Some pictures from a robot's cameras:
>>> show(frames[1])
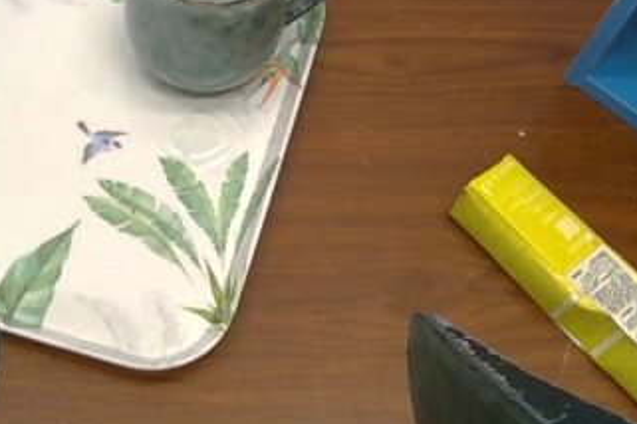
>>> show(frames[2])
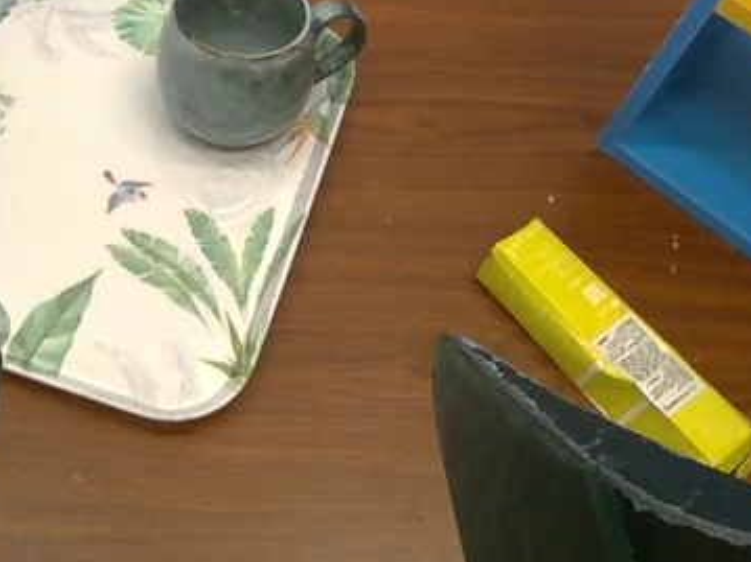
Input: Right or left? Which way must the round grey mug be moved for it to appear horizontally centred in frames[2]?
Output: right
